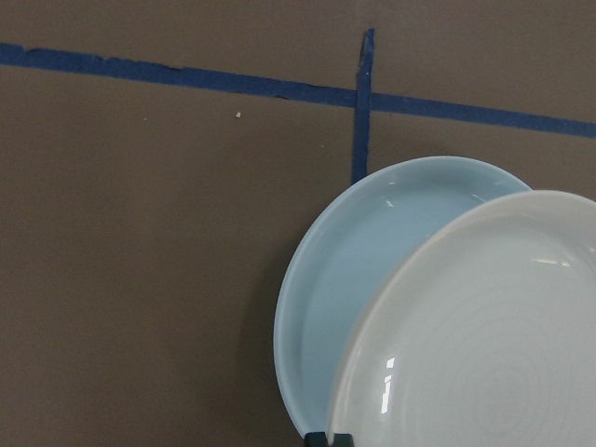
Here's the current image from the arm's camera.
### which one is more distant the spot at (318, 373) or the spot at (35, 62)
1: the spot at (35, 62) 2: the spot at (318, 373)
2

### which one is more distant the spot at (586, 142) or the spot at (211, 105)
1: the spot at (211, 105) 2: the spot at (586, 142)
2

### What's the distance to the glossy pale-blue plate at (345, 261) from the camera position?
1: 0.403 metres 2: 0.239 metres
2

### How far away from the viewer does the spot at (284, 314) sit?
1: 0.122 metres 2: 0.227 metres
2

### does the camera sit more than 0.14 metres from the spot at (154, 148)
1: No 2: Yes
2

